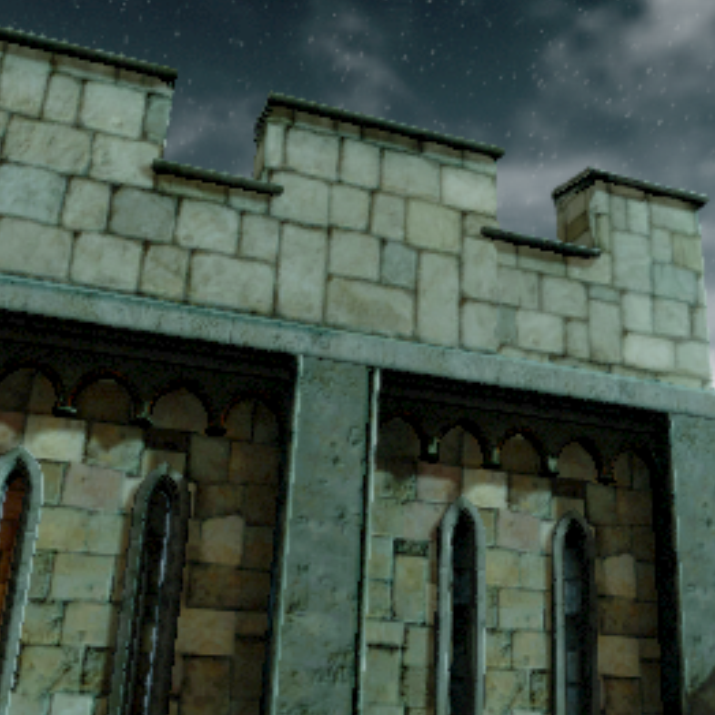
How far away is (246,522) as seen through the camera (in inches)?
242

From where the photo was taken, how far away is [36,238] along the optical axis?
613cm

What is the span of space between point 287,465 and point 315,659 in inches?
51.9

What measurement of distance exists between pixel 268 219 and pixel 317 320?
2.86 ft

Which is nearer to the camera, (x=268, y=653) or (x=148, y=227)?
(x=268, y=653)

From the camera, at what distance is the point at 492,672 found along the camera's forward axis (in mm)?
6342

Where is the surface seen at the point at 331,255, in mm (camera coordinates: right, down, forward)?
(-191, -777, 6788)

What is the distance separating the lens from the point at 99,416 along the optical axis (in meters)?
6.09

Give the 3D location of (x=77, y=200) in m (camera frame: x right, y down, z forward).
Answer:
(-1.98, -1.10, 6.31)

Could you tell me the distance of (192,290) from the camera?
20.8ft

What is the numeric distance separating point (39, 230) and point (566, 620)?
4.96 meters

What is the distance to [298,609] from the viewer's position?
582cm

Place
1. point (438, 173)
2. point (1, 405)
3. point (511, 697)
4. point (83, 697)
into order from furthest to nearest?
point (438, 173) > point (511, 697) > point (1, 405) > point (83, 697)

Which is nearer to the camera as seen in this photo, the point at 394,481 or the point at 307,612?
the point at 307,612

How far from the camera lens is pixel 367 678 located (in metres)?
6.06

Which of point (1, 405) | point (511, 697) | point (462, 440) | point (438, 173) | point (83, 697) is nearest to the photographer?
point (83, 697)

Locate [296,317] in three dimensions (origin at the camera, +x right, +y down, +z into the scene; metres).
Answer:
(-0.45, -0.28, 6.53)

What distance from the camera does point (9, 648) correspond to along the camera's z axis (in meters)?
5.42

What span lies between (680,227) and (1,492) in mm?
6101

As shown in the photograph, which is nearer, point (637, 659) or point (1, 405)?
point (1, 405)

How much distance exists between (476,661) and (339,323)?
2.70 m

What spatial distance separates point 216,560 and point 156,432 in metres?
0.99

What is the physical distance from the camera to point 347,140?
7.14 m
